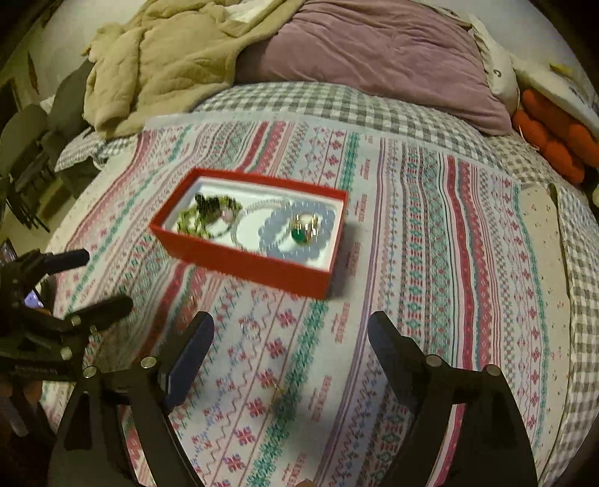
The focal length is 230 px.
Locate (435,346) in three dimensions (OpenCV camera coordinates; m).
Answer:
(0.141, 0.093, 0.185)

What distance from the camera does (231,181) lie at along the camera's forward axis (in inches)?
10.24

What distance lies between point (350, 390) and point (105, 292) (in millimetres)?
314

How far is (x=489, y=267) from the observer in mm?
227

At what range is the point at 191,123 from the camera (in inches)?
15.85

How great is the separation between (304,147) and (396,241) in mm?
203

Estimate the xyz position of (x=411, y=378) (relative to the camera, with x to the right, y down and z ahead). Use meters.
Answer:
(0.042, 0.045, 0.066)

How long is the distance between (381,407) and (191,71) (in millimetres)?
830

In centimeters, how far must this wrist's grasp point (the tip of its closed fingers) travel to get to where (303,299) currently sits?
9.9

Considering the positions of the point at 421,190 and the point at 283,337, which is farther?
the point at 421,190

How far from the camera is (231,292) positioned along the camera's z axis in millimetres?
230

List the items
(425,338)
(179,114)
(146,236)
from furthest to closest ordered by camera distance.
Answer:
(179,114) → (146,236) → (425,338)

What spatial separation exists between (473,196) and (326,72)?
0.491 meters

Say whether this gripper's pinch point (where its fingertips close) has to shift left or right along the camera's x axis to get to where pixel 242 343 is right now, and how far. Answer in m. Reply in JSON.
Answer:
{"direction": "left", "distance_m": 0.050}

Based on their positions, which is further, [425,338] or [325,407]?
[425,338]

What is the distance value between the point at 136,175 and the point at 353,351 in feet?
1.606

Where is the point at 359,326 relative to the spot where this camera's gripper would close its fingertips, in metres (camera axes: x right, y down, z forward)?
(0.062, 0.033, 0.077)

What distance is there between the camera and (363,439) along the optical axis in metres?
0.145

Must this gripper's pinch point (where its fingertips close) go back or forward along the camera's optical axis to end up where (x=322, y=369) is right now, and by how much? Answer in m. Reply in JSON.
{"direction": "forward", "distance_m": 0.058}

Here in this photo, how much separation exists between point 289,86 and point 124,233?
489 mm

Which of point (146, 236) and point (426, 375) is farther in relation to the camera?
point (146, 236)

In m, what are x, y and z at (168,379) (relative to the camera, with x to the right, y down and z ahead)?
(-0.044, 0.044, 0.063)

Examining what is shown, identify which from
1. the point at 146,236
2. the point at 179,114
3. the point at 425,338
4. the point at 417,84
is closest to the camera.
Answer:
the point at 425,338

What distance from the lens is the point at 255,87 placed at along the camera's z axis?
47.8cm

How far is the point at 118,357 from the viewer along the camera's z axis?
184mm

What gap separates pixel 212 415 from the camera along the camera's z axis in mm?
162

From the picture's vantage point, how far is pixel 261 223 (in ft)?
0.771
